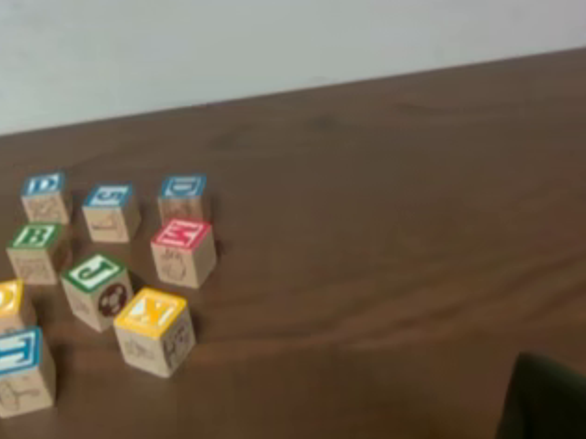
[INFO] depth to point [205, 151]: 52.5 cm
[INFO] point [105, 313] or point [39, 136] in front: Point [105, 313]
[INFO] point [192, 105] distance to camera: 61.1 cm
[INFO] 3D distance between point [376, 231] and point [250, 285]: 9.5 cm
